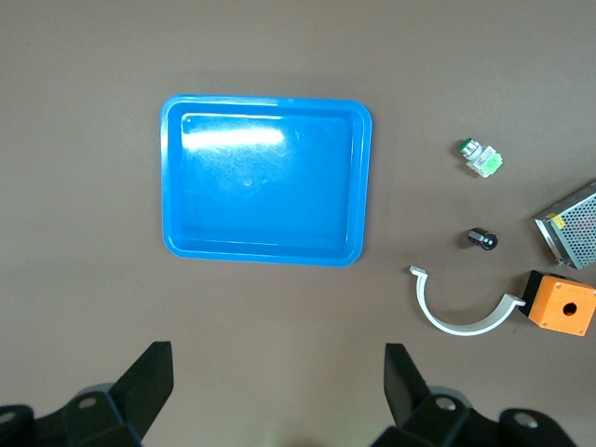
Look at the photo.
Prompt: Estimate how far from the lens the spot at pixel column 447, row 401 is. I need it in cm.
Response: Depth: 10.4 centimetres.

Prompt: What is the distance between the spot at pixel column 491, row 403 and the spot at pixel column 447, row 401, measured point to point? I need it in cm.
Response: It comes to 69.7 centimetres.

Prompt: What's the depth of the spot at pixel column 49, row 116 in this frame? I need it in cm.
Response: About 60.5 centimetres.

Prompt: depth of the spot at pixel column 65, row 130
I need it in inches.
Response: Around 23.9 inches.

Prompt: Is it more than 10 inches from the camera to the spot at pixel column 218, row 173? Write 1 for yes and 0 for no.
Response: 1

